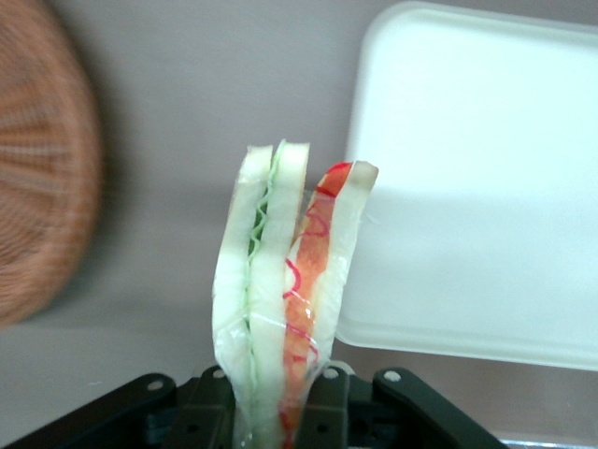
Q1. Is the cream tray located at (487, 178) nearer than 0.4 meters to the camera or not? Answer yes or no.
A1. Yes.

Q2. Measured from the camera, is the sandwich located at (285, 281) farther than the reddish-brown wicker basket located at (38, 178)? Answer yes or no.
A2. No.

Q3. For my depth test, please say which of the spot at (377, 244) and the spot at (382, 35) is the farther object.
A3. spot at (377, 244)

